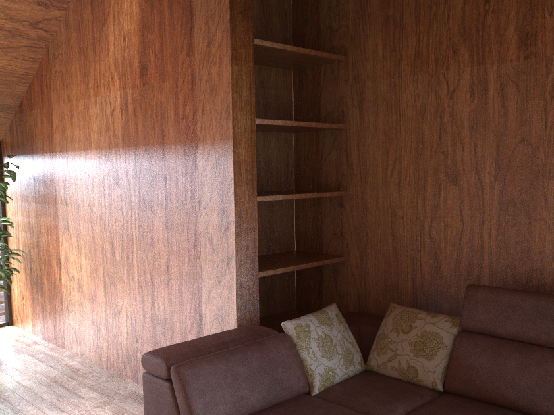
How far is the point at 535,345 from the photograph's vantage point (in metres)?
2.37

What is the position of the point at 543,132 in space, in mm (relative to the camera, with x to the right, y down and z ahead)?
(1161, -326, 2551)

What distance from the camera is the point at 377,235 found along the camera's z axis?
10.5 feet

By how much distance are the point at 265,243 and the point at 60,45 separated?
196cm

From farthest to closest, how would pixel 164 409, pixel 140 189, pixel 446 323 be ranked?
pixel 140 189 → pixel 446 323 → pixel 164 409

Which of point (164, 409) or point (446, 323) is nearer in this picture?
point (164, 409)

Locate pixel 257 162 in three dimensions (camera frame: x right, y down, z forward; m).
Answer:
(-0.12, -0.26, 3.43)

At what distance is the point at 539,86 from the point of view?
2.56 meters

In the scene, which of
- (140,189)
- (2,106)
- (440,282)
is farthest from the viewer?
(2,106)

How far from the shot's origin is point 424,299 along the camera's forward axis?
3021mm

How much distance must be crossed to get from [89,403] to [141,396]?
29 cm

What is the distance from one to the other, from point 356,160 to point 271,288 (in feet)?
3.06

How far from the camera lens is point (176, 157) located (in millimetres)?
3087

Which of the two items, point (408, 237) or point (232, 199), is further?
point (408, 237)

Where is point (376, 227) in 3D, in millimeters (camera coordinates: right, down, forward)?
(549, 109, 3218)

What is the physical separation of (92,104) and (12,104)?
1.19 m

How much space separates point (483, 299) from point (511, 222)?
15.5 inches

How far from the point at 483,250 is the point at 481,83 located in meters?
0.78

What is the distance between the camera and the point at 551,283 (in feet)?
8.39

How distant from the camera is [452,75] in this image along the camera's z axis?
2.84m

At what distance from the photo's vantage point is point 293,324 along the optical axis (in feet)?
8.70

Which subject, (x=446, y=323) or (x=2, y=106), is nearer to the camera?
(x=446, y=323)

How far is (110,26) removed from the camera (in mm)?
3486
